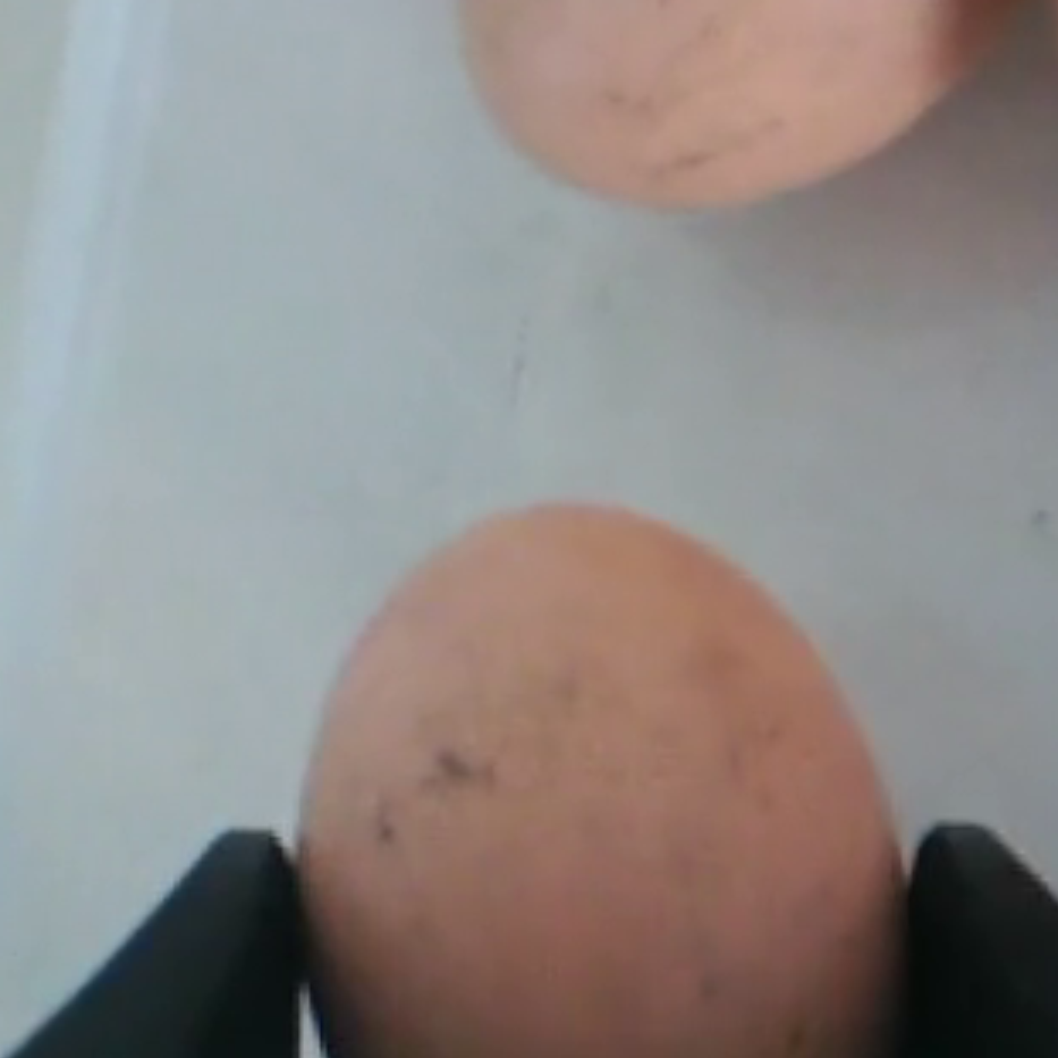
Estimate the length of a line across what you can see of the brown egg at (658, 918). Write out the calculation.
Physical size ≈ 3.8 cm
Endpoints: (307, 918), (899, 918)
Size in the image = 899 - 307 = 592 px
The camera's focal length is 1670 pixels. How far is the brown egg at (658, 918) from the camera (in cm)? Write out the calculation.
Distance = focal length × physical size / size in the image = 1670 × 3.8 / 592 = 10.7 cm
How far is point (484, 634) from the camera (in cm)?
11.0
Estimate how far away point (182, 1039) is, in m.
0.091
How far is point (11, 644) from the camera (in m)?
0.212
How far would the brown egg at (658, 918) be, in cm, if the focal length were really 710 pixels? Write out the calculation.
Distance = focal length × physical size / size in the image = 710 × 3.8 / 592 = 4.6 cm
